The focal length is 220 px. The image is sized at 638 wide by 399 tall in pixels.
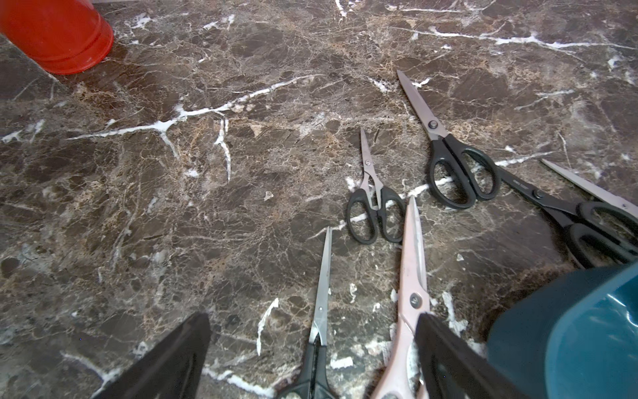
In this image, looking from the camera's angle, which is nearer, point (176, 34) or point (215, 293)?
point (215, 293)

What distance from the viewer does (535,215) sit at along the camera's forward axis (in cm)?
22.1

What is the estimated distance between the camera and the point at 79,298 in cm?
19.3

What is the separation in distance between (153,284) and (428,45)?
1.303ft

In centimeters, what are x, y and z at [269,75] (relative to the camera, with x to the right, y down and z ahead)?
(-5.1, -13.9, 27.0)

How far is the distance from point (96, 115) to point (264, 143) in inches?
7.58

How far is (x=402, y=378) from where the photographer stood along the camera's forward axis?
0.172m

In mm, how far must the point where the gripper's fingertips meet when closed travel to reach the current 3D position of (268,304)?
111

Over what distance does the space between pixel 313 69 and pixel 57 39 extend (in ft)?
0.913

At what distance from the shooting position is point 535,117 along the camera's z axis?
0.840ft

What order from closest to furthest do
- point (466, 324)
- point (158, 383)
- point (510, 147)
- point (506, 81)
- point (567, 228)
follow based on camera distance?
point (158, 383) < point (466, 324) < point (567, 228) < point (510, 147) < point (506, 81)

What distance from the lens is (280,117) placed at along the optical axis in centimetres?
25.2

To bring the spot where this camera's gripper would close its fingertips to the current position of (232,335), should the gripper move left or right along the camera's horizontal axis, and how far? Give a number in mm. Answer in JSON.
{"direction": "left", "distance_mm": 67}

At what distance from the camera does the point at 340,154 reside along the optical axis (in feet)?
0.783

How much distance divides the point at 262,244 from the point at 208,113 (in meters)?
0.154

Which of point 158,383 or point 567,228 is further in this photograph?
point 567,228

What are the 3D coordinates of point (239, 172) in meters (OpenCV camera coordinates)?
(-0.075, -0.026, 0.231)

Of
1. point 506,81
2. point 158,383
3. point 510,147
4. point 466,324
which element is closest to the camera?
point 158,383

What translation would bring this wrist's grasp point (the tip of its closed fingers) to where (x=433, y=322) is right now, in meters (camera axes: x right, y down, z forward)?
(0.049, -0.004, -0.005)

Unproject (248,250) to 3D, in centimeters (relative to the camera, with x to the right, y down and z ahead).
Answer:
(-5.9, 4.5, 20.7)

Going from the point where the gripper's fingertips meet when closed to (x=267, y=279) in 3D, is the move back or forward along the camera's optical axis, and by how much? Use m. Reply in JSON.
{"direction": "forward", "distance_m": 0.105}

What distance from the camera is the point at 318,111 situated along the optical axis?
255 mm

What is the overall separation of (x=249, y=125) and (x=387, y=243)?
0.609 feet

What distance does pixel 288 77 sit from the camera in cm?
26.9

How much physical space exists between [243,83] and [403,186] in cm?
21.3

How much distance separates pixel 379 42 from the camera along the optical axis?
0.288 meters

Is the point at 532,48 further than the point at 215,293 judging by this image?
Yes
